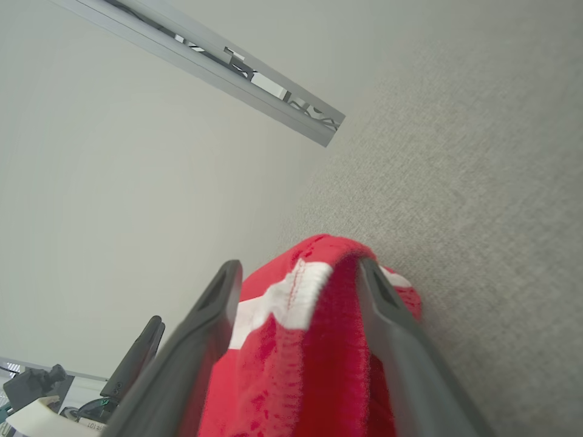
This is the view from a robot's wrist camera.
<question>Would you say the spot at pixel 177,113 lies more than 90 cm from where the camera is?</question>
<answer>no</answer>
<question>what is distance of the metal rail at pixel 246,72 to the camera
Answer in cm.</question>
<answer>approx. 55.0 cm</answer>
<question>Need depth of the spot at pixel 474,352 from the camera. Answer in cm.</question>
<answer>approx. 9.0 cm</answer>
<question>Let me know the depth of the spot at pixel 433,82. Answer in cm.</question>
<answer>approx. 17.9 cm</answer>
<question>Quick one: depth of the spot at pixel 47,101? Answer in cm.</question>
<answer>approx. 52.8 cm</answer>
